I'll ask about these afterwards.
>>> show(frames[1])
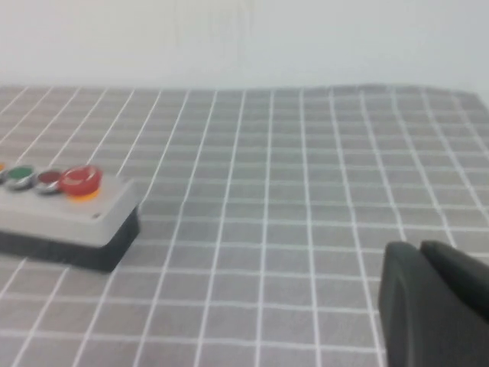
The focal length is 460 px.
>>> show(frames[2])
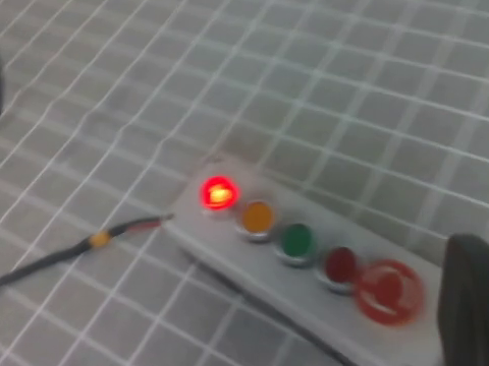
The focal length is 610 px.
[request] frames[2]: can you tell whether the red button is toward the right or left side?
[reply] Right
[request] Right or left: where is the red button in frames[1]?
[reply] Left
